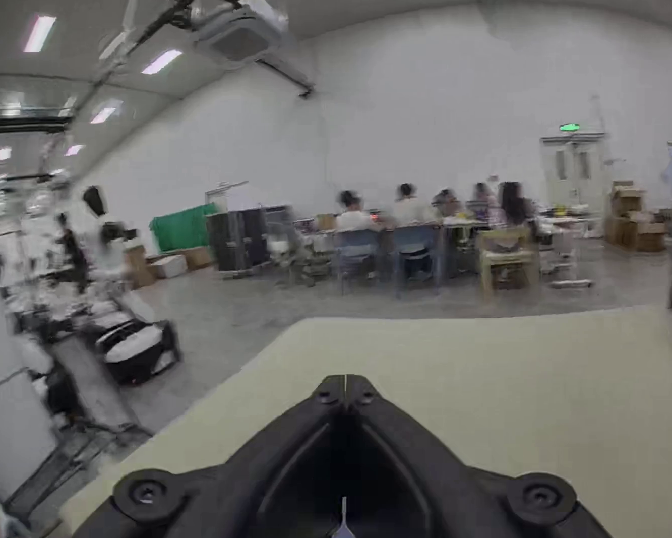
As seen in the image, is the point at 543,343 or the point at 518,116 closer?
the point at 543,343

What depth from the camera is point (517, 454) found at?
48.7 centimetres

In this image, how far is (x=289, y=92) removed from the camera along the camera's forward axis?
6.06 m

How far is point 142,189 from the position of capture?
893.6 cm

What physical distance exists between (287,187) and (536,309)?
5.94 m

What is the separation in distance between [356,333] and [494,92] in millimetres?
5884

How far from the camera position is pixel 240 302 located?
3794mm

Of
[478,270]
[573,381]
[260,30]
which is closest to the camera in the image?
[573,381]

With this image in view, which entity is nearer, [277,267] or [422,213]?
[422,213]

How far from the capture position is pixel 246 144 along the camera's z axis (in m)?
6.84

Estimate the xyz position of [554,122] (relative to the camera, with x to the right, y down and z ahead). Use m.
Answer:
(4.428, -2.933, 4.160)

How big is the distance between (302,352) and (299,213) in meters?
5.90

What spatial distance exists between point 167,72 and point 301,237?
626.3cm

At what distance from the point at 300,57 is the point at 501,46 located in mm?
4683

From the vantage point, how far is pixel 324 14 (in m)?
4.59

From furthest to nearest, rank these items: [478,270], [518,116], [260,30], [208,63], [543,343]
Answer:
[208,63], [518,116], [478,270], [260,30], [543,343]

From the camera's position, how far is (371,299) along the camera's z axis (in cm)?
325.1

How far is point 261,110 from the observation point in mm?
6446

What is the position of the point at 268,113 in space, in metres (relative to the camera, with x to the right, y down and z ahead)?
(-1.732, -3.896, 6.395)

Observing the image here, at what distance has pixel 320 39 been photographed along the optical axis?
17.769ft

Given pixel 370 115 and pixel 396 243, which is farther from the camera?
pixel 370 115

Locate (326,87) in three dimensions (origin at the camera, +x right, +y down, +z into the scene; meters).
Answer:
(-0.251, -4.160, 5.723)

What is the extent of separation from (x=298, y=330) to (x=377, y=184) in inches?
199.56
